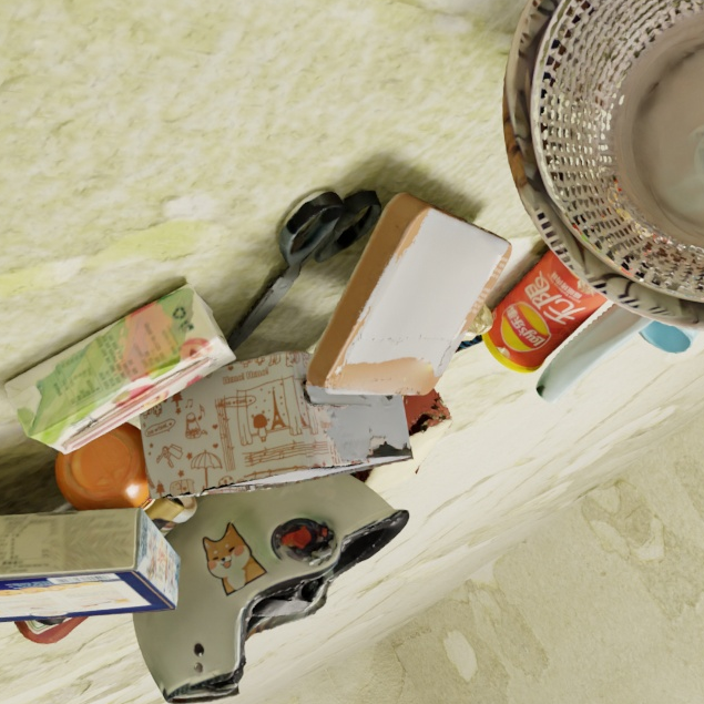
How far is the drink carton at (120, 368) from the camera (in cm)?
60.3
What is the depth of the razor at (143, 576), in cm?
82.7
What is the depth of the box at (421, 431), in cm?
102.7
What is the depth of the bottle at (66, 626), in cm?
88.7
